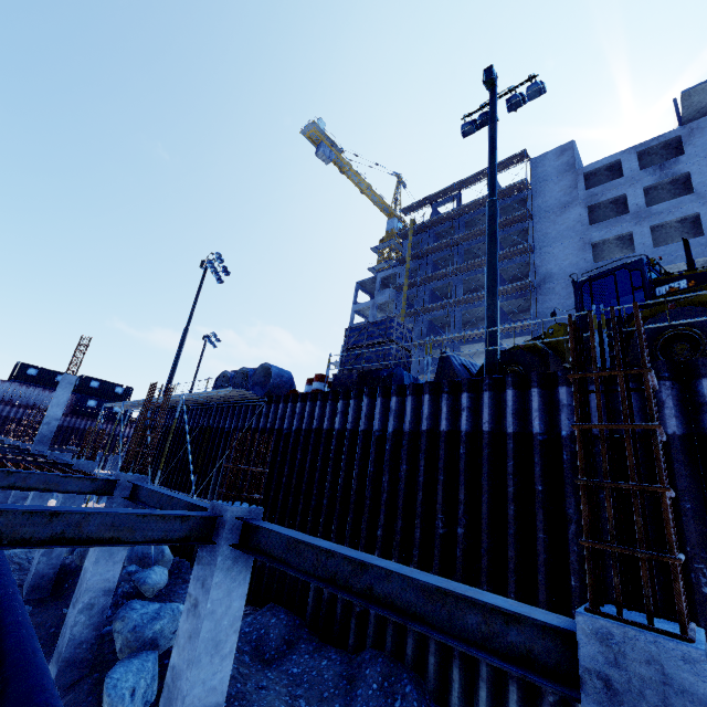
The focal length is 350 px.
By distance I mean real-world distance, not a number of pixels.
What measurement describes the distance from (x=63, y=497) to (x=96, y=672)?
6103mm

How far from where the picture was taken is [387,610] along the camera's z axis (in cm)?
334

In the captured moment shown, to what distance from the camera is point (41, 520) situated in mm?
3887

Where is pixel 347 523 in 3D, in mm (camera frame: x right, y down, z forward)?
(-159, 4437, 9250)

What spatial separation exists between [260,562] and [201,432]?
747 centimetres

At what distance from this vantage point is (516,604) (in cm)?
280

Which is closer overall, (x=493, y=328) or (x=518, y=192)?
(x=493, y=328)

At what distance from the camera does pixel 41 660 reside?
582 cm

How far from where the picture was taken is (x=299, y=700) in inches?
264

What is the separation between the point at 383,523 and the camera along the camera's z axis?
8430 mm

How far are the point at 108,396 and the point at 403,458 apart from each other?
50.1 metres

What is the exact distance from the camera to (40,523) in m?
3.88

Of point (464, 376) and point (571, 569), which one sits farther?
point (464, 376)

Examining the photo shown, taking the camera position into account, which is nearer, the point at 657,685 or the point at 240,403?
the point at 657,685

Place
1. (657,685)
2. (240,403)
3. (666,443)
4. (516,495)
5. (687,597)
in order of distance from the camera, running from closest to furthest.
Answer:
(657,685)
(687,597)
(666,443)
(516,495)
(240,403)

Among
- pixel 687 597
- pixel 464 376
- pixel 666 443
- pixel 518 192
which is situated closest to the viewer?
pixel 687 597

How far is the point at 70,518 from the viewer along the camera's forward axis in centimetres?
407

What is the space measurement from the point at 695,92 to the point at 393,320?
130ft

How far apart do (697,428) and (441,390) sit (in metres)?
4.53

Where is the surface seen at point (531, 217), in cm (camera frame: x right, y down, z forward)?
(1782, -1363, 3531)

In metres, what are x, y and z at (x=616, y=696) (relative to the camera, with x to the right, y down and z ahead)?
(1.53, 2.00, 2.06)

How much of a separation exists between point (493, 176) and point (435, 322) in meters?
31.5

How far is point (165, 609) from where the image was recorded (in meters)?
8.16
